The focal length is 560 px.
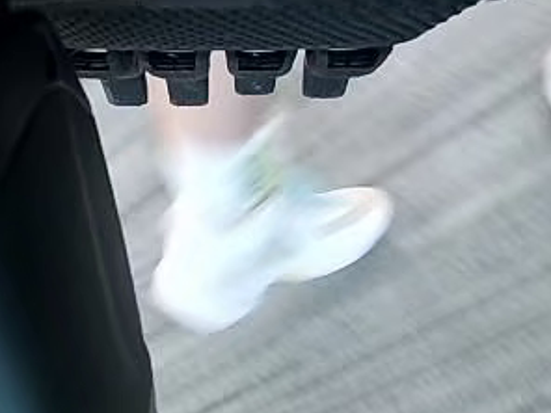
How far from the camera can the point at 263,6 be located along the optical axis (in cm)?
6.9

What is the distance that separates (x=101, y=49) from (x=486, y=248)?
1.916 feet

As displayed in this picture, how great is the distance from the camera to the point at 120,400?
0.063 metres

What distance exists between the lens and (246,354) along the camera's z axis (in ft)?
2.401

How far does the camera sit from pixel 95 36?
0.074 metres

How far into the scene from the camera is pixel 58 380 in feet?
0.173

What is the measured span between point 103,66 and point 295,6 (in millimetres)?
51

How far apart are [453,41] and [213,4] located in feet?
2.190

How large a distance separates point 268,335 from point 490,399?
0.265 metres

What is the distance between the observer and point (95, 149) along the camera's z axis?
65 mm

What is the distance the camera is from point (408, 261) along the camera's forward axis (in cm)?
64.5

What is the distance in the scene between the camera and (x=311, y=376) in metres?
0.678

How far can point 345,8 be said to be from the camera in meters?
0.071

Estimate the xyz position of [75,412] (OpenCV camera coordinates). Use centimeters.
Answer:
(-2.0, 2.1, 5.5)

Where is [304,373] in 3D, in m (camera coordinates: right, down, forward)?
(0.034, 0.202, 0.683)

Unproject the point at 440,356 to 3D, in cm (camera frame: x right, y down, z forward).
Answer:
(17.3, 15.9, 60.9)

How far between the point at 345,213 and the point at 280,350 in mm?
203

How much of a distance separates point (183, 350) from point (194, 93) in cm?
69.7
